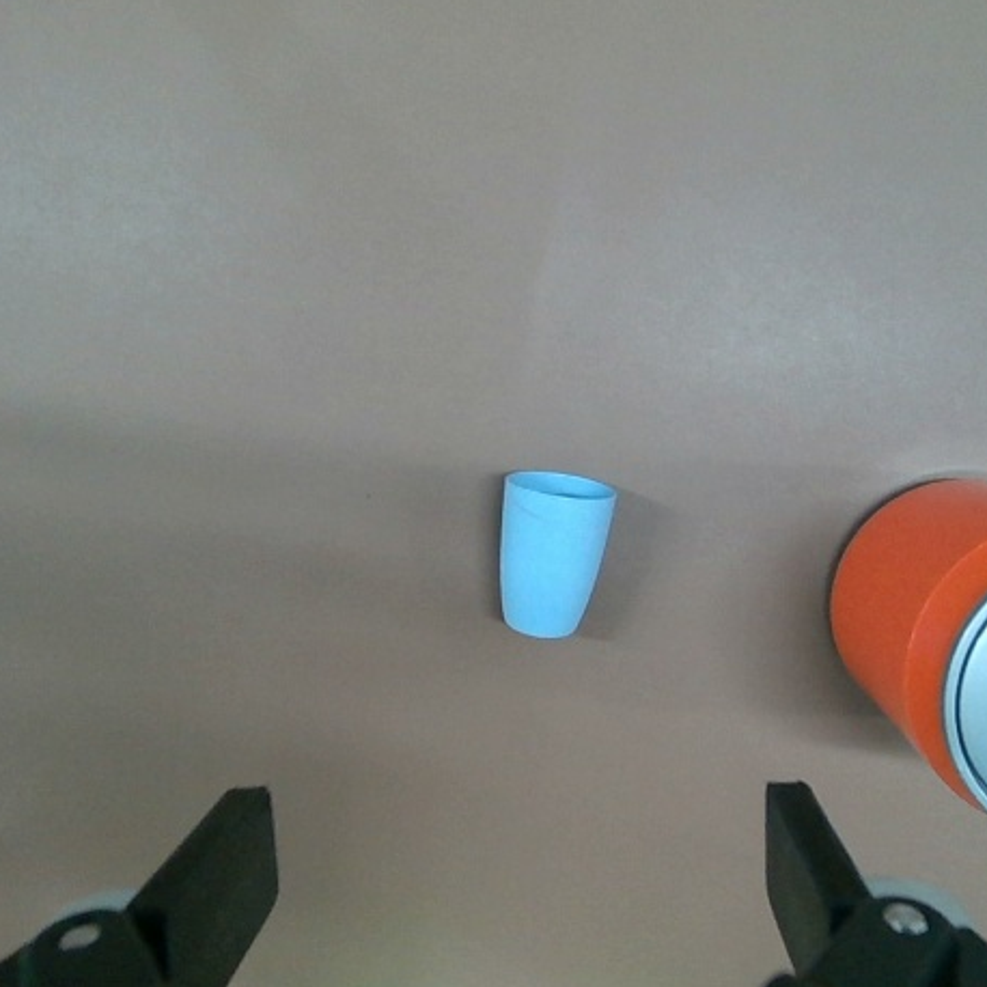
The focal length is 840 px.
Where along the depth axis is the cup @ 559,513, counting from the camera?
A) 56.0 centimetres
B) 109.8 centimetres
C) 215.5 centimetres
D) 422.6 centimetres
A) 56.0 centimetres
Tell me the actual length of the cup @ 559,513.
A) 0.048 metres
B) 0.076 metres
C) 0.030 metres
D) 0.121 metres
D) 0.121 metres
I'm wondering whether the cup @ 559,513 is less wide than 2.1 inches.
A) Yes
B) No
B) No
